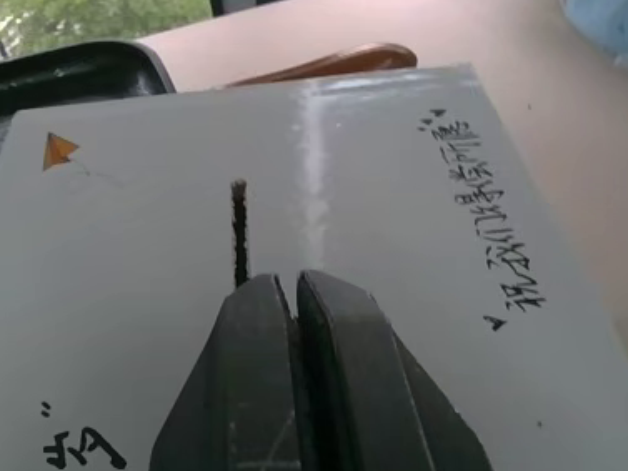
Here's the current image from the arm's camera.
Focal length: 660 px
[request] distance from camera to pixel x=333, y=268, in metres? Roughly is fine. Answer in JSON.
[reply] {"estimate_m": 0.12}
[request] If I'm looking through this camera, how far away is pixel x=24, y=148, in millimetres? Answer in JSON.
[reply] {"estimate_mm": 145}
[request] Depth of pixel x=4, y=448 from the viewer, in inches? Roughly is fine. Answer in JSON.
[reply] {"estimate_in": 4}
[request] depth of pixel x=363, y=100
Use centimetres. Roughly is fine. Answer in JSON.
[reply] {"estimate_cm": 16}
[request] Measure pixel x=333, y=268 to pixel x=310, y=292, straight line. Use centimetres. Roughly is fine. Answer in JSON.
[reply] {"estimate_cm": 3}
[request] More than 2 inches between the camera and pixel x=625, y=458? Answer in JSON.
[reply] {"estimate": true}
